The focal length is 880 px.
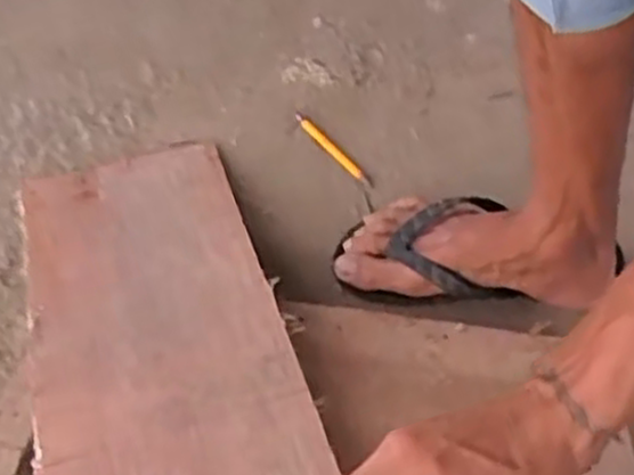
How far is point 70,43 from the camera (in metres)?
0.886

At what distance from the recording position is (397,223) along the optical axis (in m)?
0.758

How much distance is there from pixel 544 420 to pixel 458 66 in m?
0.557

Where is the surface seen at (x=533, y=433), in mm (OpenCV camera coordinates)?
(99, 89, 412)

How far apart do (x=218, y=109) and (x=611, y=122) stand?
0.416m

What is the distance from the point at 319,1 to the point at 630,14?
1.637ft

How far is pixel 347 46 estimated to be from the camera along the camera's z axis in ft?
2.990

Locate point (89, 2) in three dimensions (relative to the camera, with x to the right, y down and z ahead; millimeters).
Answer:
(-240, -249, 916)

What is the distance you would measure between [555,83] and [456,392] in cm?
24.1

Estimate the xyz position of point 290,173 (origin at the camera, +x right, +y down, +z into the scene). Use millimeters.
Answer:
(-25, -62, 840)

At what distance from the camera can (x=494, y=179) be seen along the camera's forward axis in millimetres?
822

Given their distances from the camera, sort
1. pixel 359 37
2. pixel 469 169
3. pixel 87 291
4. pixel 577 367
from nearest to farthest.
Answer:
pixel 577 367, pixel 87 291, pixel 469 169, pixel 359 37

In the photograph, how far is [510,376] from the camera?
2.229ft

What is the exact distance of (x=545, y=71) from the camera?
1.855 ft

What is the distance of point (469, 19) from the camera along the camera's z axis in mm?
938

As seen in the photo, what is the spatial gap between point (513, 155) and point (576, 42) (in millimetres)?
316

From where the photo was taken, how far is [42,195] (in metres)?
0.775

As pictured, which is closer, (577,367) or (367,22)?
(577,367)

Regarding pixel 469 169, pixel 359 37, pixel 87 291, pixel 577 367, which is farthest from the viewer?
pixel 359 37

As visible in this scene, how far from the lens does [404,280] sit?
73.6 cm

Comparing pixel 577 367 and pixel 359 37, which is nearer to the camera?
pixel 577 367

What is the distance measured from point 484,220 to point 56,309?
34.6cm
